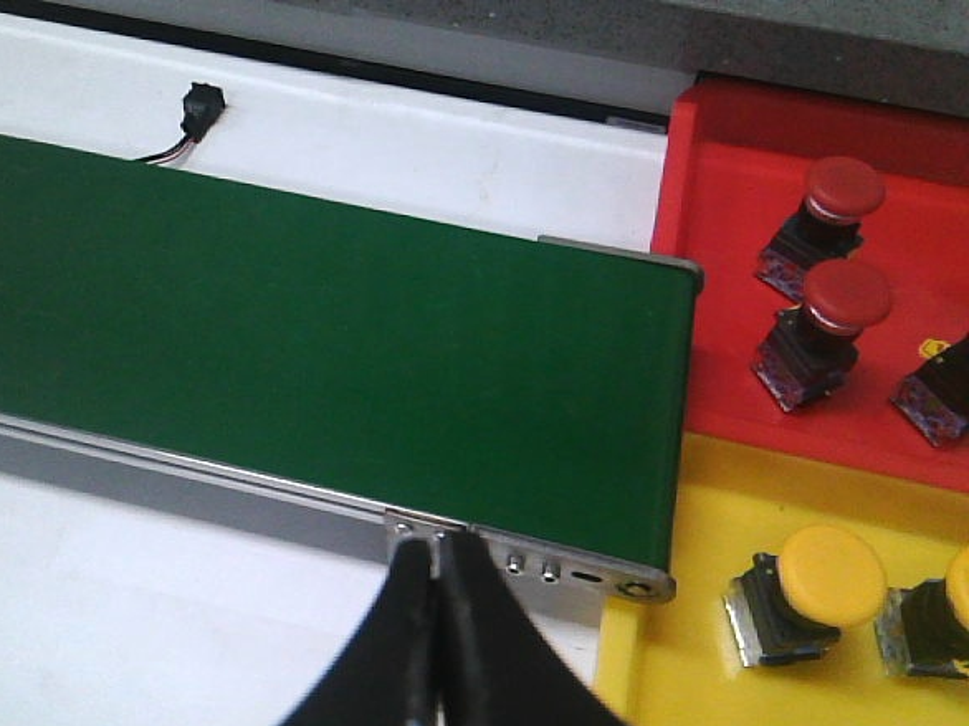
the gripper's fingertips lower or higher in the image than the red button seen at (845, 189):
lower
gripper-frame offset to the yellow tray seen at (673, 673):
right 9.7 centimetres, down 16.8 centimetres, forward 18.4 centimetres
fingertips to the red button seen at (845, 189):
right 19.3 centimetres, up 1.7 centimetres, forward 30.6 centimetres
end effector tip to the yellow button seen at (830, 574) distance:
22.7 centimetres
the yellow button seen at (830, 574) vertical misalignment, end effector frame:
down 9.7 centimetres
